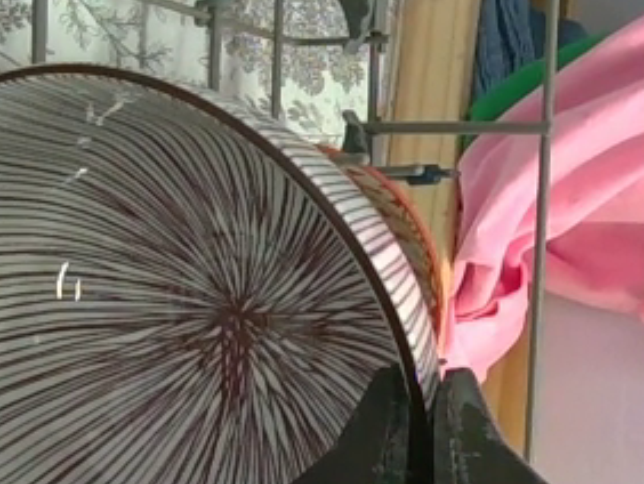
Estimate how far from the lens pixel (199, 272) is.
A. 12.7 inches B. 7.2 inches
B.
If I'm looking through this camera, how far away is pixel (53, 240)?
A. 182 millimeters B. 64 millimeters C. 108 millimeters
A.
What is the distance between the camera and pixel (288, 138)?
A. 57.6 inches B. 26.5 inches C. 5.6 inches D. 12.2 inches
C.
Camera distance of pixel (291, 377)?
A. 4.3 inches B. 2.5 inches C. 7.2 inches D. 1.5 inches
C.
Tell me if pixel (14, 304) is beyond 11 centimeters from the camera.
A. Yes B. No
A.
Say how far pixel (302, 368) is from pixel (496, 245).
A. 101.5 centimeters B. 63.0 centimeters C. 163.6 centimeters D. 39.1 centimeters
D.
